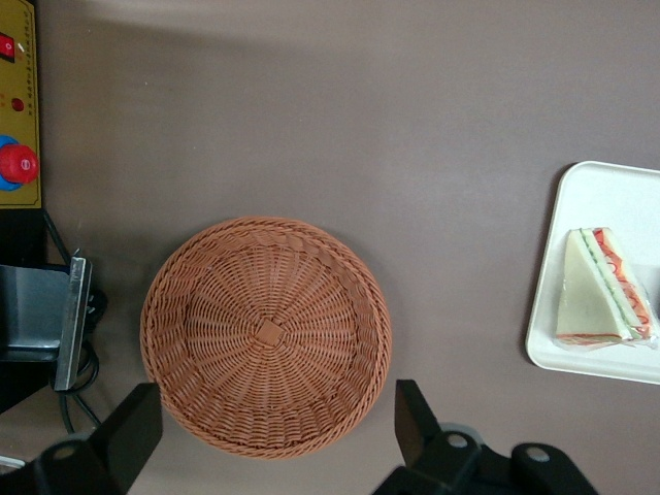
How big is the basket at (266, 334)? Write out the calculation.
Physical span ≈ 29.0 cm
Edge pixels: (140, 337), (390, 337)
Apparent span = 390 − 140 = 250 px
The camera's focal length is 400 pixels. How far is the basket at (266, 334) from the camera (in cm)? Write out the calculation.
Distance from the camera = focal length × physical span ÷ apparent span = 400 × 29.0 ÷ 250 = 46.4 cm
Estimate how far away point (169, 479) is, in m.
0.547
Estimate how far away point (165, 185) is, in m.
0.496
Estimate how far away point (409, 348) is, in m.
0.521
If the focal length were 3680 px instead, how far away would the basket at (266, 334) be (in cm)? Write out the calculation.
Distance from the camera = focal length × physical span ÷ apparent span = 3680 × 29.0 ÷ 250 = 426.9 cm
